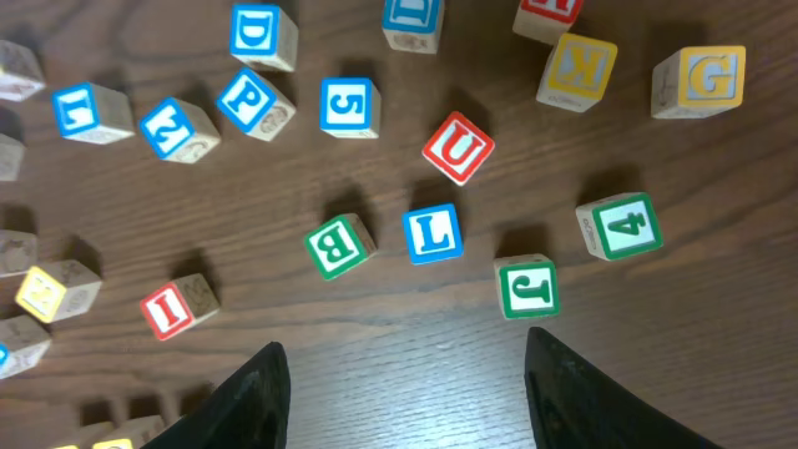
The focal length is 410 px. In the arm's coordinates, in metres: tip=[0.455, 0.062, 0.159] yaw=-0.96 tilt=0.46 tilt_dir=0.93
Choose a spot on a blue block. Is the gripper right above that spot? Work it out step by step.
Blue block: pixel (430, 223)
Spot straight below the gripper: (435, 279)
Offset right in the picture ≈ -0.001 m
Offset up in the picture ≈ 0.035 m
Picture right, in the arm's axes = (cos(yaw), sin(yaw)) = (cos(-0.96), sin(-0.96)) = (0.574, -0.819)
Picture up, in the arm's axes = (-sin(yaw), cos(yaw)) = (0.819, 0.574)
Move = offset right × picture right + offset up × picture up = -0.001 × (0.574, -0.819) + 0.035 × (0.819, 0.574) = (0.028, 0.021) m
New position = tip + move = (0.455, 0.062) + (0.028, 0.021) = (0.483, 0.083) m
Length of the move = √(0.028² + 0.021²) = 0.035 m
Lined up (within 0.02 m)? 0.035 ≥ 0.02, so no
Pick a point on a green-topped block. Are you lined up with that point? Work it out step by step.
Green-topped block: pixel (525, 272)
Spot straight below the gripper: (435, 279)
Offset right in the picture ≈ 0.052 m
Offset up in the picture ≈ 0.009 m
Picture right, in the arm's axes = (cos(yaw), sin(yaw)) = (cos(-0.96), sin(-0.96)) = (0.574, -0.819)
Picture up, in the arm's axes = (-sin(yaw), cos(yaw)) = (0.819, 0.574)
Move = offset right × picture right + offset up × picture up = 0.052 × (0.574, -0.819) + 0.009 × (0.819, 0.574) = (0.037, -0.037) m
New position = tip + move = (0.455, 0.062) + (0.037, -0.037) = (0.492, 0.025) m
Length of the move = √(0.037² + (-0.037)²) = 0.052 m
Lined up (within 0.02 m)? 0.052 ≥ 0.02, so no
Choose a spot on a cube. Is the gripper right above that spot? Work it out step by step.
Cube: pixel (619, 217)
Spot straight below the gripper: (435, 279)
Offset right in the picture ≈ 0.099 m
Offset up in the picture ≈ 0.039 m
Picture right, in the arm's axes = (cos(yaw), sin(yaw)) = (cos(-0.96), sin(-0.96)) = (0.574, -0.819)
Picture up, in the arm's axes = (-sin(yaw), cos(yaw)) = (0.819, 0.574)
Move = offset right × picture right + offset up × picture up = 0.099 × (0.574, -0.819) + 0.039 × (0.819, 0.574) = (0.089, -0.059) m
New position = tip + move = (0.455, 0.062) + (0.089, -0.059) = (0.544, 0.003) m
Length of the move = √(0.089² + (-0.059)²) = 0.107 m
Lined up (within 0.02 m)? 0.107 ≥ 0.02, so no
